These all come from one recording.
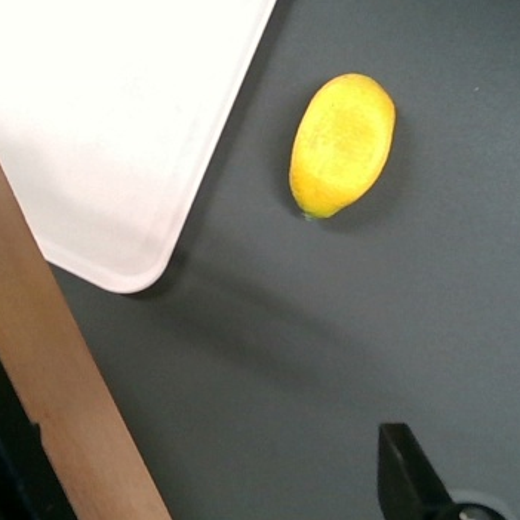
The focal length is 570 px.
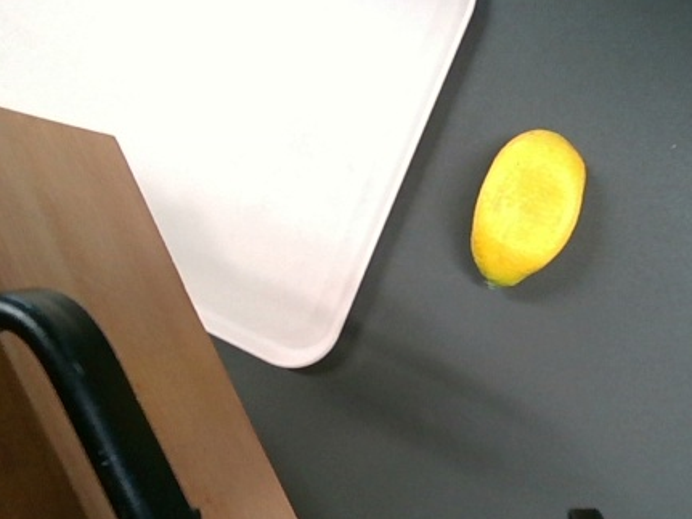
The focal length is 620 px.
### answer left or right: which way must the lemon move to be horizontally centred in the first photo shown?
Left.

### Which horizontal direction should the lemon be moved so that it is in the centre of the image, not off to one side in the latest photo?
Left.

